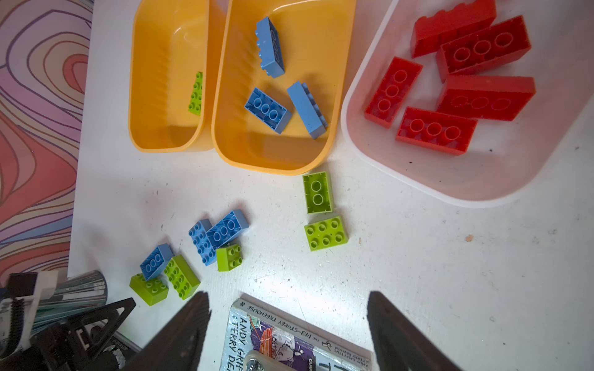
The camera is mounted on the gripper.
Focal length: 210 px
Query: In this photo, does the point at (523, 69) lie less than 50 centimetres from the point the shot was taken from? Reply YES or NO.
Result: YES.
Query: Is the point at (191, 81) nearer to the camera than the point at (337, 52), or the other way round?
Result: The point at (337, 52).
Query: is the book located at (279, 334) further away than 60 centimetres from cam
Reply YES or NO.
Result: NO.
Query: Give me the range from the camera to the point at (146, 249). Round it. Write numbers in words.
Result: Forty-two centimetres.
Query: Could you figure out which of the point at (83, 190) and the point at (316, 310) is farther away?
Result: The point at (83, 190).
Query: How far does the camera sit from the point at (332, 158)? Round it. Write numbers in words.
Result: Twenty-eight centimetres.
